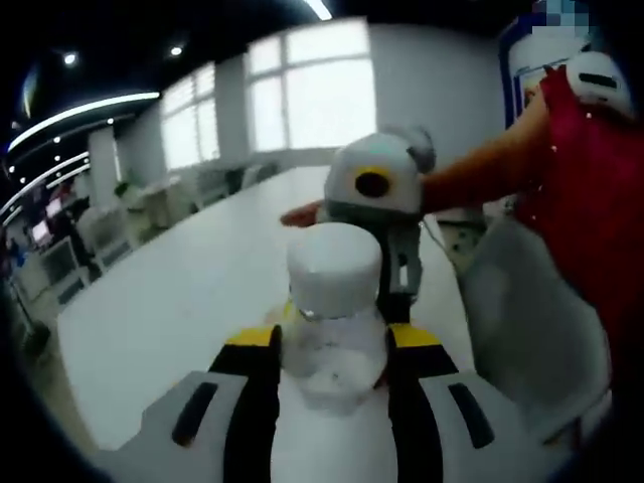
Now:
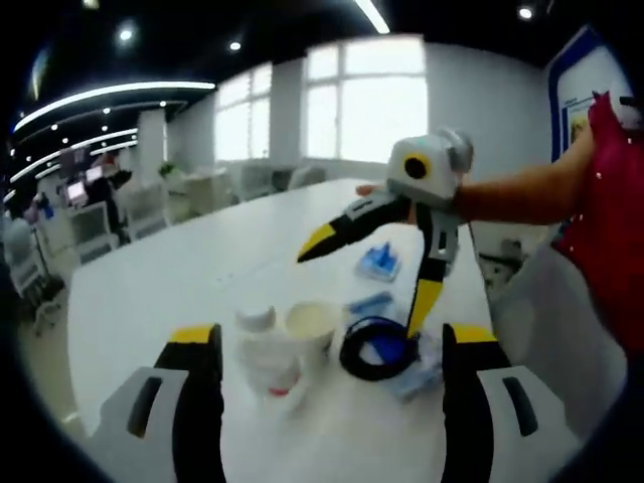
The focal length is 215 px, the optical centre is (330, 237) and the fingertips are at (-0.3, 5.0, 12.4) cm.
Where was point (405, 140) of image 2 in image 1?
[353, 147]
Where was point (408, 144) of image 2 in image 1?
[358, 155]
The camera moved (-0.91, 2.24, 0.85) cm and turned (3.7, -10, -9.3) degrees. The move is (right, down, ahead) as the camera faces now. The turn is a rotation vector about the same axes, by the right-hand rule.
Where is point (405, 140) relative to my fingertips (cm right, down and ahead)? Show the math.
Match in image 1: (353, 147)
Lens distortion: too large to triangulate
Depth ≈ 17.5 cm
Right of the camera ≈ 6.9 cm
Down from the camera ≈ -8.9 cm
From the fingertips = (right, down, depth) − fingertips = (6.9, -8.9, 17.5) − (-0.3, 5.0, 12.4) = (7.2, -13.9, 5.1) cm
Between the fingers? no
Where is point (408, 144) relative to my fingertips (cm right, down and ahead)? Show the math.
Match in image 1: (358, 155)
Lens distortion: too large to triangulate
Depth ≈ 17.2 cm
Right of the camera ≈ 7.0 cm
Down from the camera ≈ -8.4 cm
From the fingertips = (right, down, depth) − fingertips = (7.0, -8.4, 17.2) − (-0.3, 5.0, 12.4) = (7.3, -13.4, 4.8) cm
Between the fingers? no
